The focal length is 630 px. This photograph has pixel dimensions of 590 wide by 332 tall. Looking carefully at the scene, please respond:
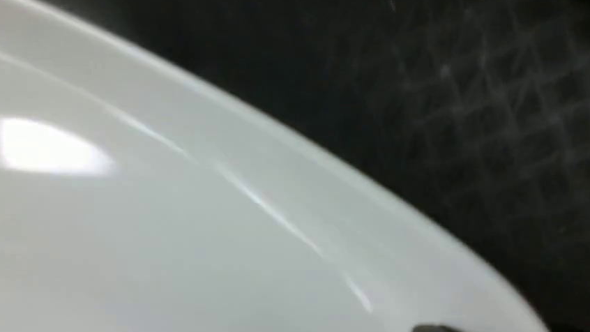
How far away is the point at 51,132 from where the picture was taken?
7.23 inches

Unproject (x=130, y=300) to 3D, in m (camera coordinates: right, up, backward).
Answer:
(-0.048, -0.039, -0.179)

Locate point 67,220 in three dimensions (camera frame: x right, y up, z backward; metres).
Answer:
(-0.067, -0.016, -0.183)

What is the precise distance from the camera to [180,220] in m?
0.175

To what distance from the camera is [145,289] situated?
177 mm

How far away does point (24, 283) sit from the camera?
0.187m

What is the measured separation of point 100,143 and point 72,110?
0.042 ft

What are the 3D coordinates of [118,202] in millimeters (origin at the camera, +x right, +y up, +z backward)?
(-51, -11, -180)

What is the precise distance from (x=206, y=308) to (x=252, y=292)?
0.015 metres

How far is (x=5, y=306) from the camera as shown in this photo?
0.621ft

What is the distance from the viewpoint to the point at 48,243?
0.184m

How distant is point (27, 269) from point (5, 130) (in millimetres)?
42

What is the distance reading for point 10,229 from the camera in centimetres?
18.7

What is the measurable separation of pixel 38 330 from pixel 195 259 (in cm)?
5.8

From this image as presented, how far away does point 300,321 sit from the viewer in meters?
0.166

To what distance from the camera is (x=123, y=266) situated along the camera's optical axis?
179mm
